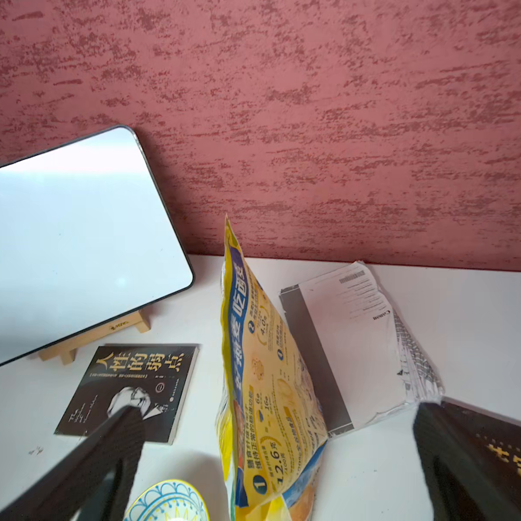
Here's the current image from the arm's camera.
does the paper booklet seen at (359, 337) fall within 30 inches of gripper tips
Yes

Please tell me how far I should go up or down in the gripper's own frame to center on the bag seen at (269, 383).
Down 6.1 inches

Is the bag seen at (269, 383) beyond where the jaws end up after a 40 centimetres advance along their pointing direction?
No

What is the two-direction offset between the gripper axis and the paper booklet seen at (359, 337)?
Right 5.4 inches / down 9.6 inches

